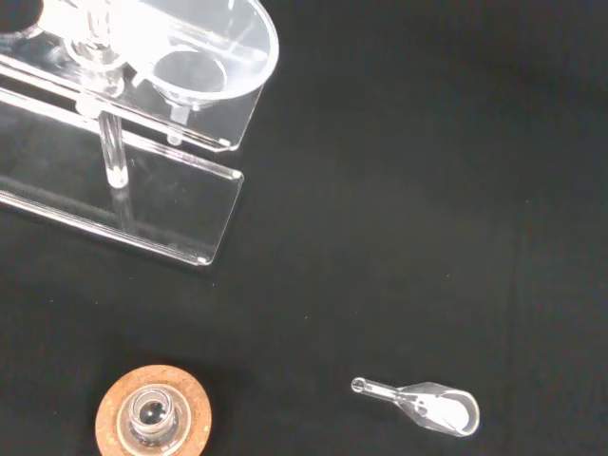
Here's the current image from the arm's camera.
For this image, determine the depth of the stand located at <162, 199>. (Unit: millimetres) 504 mm.
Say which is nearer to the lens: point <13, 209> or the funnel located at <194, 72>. The funnel located at <194, 72> is nearer the lens.
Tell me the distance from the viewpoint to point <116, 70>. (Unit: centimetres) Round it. 34 cm.
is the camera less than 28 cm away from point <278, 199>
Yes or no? no
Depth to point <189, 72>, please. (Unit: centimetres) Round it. Approximately 34 cm.
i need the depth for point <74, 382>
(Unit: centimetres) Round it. Estimated at 43 cm.
